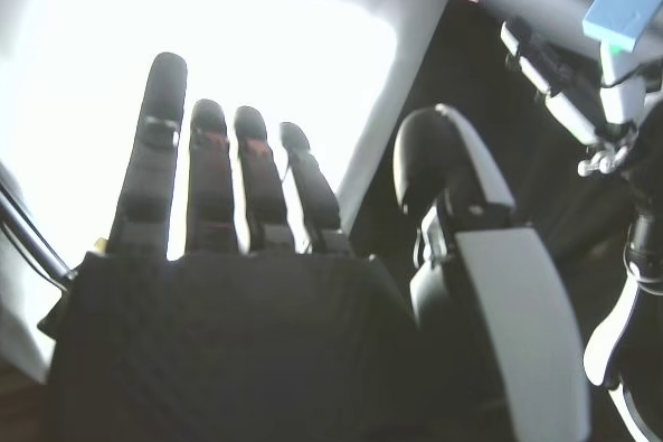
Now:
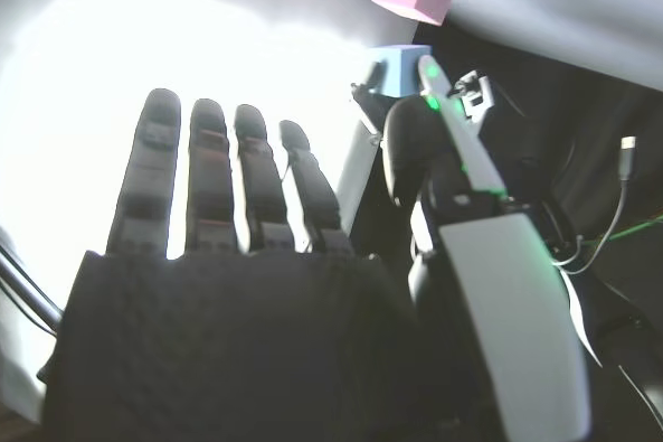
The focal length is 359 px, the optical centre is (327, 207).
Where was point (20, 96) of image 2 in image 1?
[38, 36]
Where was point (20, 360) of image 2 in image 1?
[21, 311]
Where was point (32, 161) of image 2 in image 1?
[46, 106]
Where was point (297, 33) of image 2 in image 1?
out of view
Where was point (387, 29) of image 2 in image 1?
[415, 4]
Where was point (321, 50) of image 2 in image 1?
[346, 21]
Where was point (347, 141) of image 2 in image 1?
[363, 119]
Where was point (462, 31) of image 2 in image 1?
[488, 17]
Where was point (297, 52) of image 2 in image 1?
[323, 19]
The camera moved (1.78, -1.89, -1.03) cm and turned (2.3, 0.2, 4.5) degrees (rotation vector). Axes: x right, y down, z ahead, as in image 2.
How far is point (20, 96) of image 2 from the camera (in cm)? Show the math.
In image 1: (38, 36)
Lens distortion: too large to triangulate
Estimated depth ~ 34.9 cm
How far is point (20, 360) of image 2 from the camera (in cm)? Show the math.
In image 1: (21, 311)
Lens distortion: too large to triangulate
Estimated depth ~ 48.7 cm
